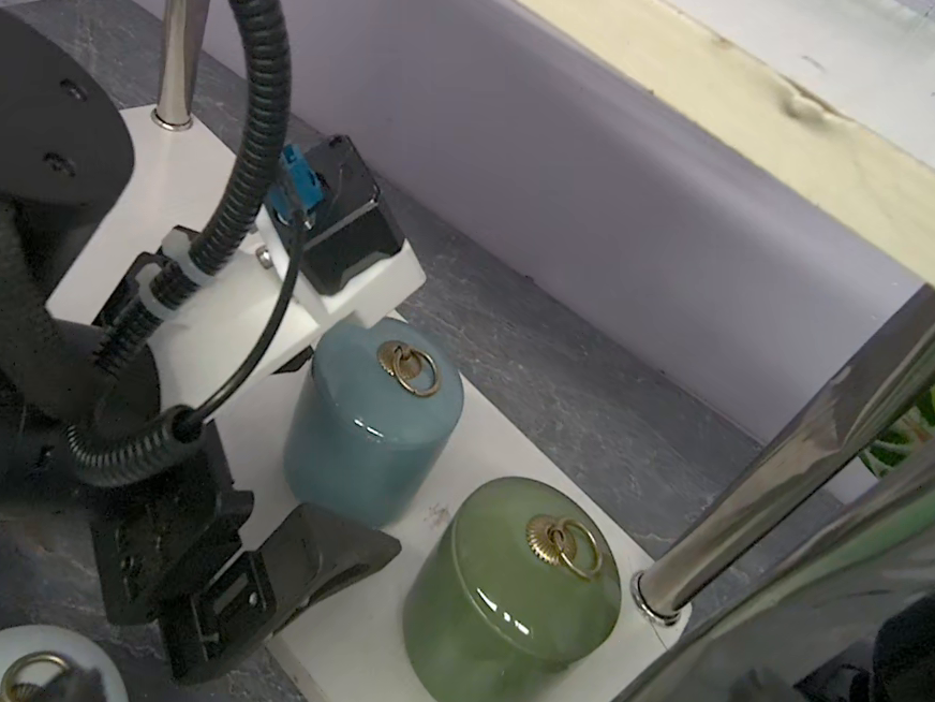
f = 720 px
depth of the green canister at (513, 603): 28.3 cm
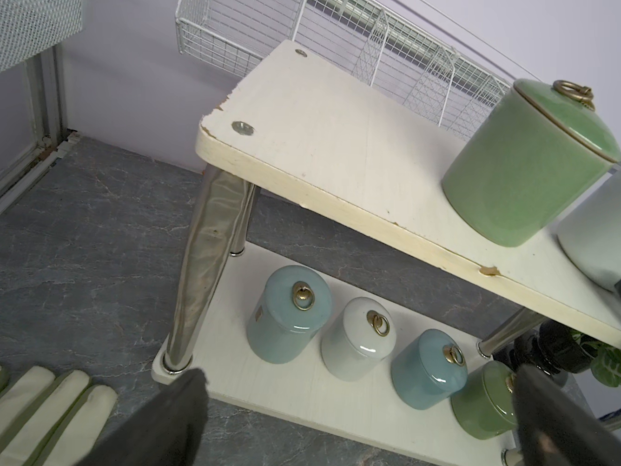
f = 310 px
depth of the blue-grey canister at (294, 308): 33.9 cm
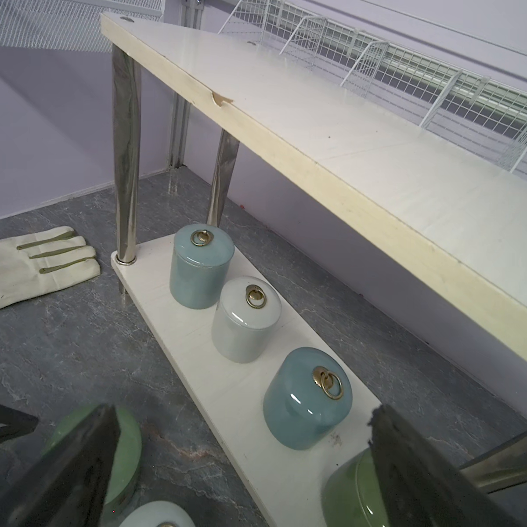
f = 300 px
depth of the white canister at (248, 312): 33.4 cm
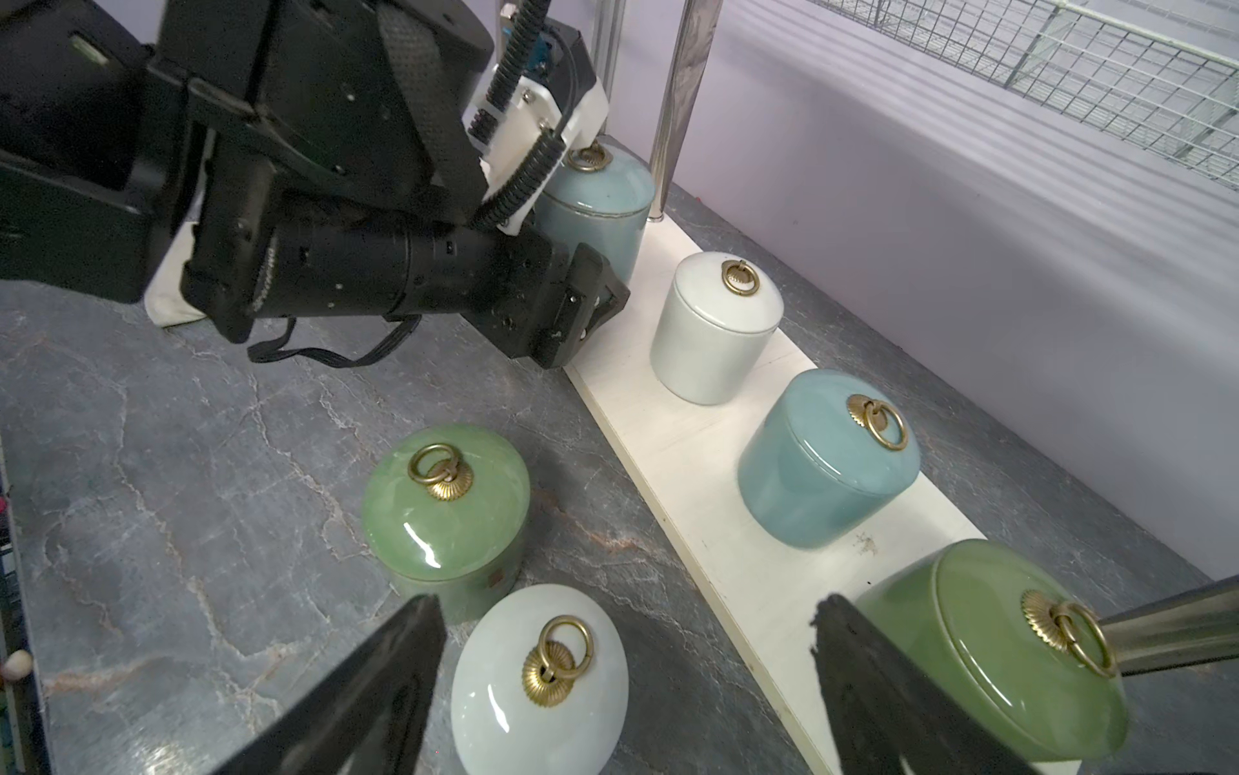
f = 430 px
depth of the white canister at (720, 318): 26.7 cm
